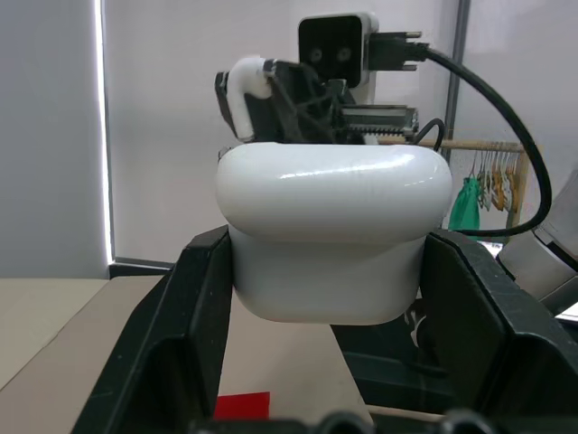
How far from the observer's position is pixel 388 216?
0.076 meters

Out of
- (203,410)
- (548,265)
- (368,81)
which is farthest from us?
(548,265)

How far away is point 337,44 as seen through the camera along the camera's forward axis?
0.199m

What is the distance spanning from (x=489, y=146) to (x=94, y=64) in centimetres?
113.8

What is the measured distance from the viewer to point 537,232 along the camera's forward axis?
294 millimetres

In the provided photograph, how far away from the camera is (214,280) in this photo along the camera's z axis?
0.078m

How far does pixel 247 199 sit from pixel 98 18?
1.284 meters

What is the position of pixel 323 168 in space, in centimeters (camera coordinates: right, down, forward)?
(0.7, -1.1, 7.7)

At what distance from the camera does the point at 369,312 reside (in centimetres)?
9.3

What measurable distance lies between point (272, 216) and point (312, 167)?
0.045 feet

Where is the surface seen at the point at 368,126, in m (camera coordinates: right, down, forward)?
(0.041, -0.048, 0.183)

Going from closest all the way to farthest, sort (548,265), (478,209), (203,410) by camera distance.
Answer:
(203,410)
(548,265)
(478,209)

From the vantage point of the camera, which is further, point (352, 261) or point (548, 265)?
point (548, 265)

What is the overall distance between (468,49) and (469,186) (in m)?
0.386

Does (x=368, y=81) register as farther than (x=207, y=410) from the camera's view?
Yes

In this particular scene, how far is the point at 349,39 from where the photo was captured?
196mm

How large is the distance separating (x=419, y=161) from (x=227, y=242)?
0.050 meters

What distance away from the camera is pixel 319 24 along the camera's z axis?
202mm

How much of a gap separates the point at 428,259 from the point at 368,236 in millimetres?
22

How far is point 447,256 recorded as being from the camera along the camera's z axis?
0.080m

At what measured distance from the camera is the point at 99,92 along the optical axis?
1.090 m

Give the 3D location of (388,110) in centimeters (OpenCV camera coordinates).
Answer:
(5.0, -5.5, 17.9)

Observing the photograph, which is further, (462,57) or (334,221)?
(462,57)
